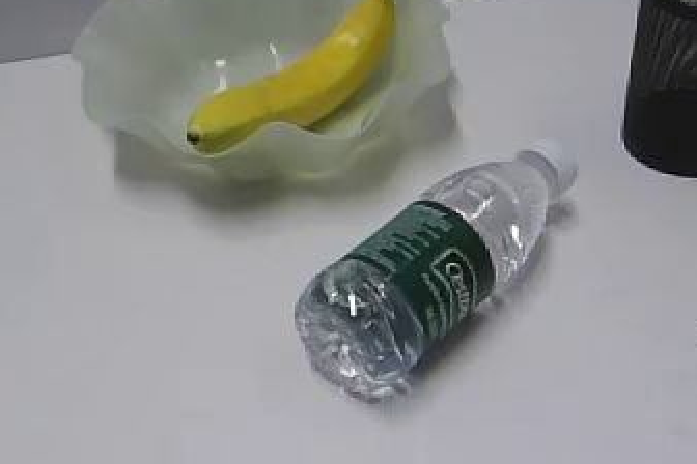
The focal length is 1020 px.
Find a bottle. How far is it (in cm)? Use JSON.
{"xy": [426, 278], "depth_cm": 44.9}
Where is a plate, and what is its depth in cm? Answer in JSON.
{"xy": [125, 59], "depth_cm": 60.3}
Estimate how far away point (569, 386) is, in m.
0.47
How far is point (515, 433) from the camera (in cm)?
45.5
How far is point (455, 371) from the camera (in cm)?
48.1
